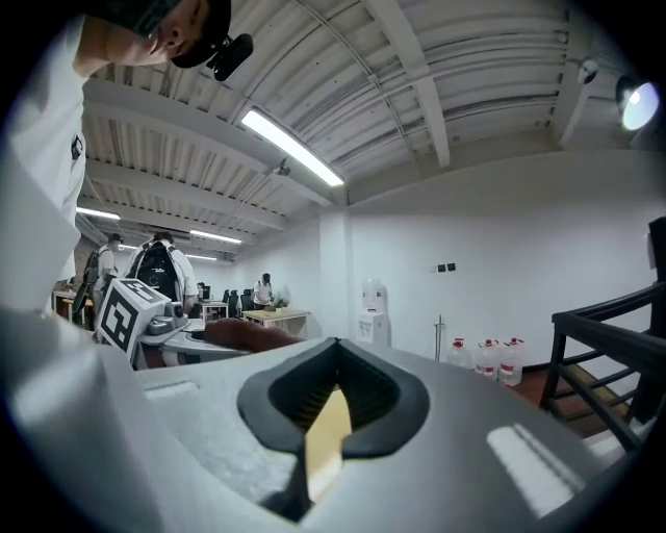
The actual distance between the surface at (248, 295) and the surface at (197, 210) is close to 251 centimetres.
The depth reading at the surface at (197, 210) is 282 centimetres.
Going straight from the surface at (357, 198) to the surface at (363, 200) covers 13 centimetres.
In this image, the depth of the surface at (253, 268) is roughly 451 centimetres.
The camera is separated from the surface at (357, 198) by 233 centimetres.
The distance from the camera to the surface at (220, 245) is 475 centimetres.
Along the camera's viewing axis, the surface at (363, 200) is 226 centimetres out.
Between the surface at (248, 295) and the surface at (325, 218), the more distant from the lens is the surface at (248, 295).
